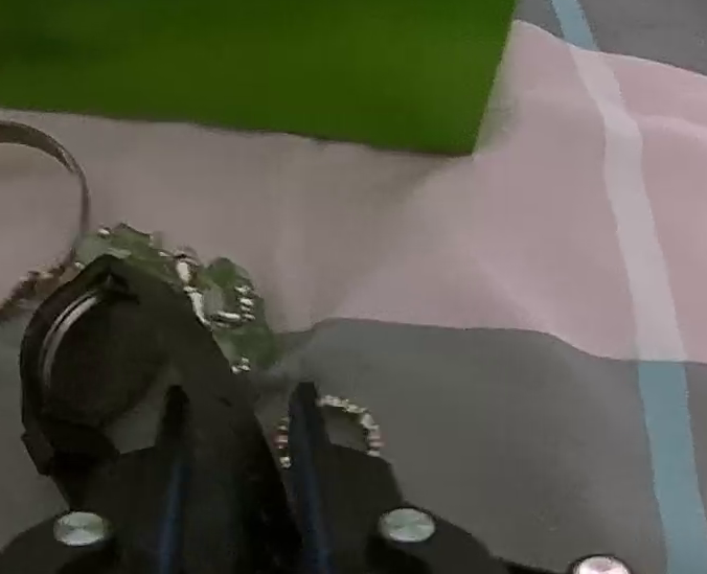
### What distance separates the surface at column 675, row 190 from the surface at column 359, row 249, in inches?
approx 4.3 inches

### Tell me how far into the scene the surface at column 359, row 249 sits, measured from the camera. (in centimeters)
Depth: 16.2 centimeters.

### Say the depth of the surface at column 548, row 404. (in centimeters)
Its depth is about 14.5 centimeters.

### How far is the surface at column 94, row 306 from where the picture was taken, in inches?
Somewhere near 4.6 inches.

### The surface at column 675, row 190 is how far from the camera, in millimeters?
That's 190 millimeters.

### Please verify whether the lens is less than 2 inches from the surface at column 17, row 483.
No.

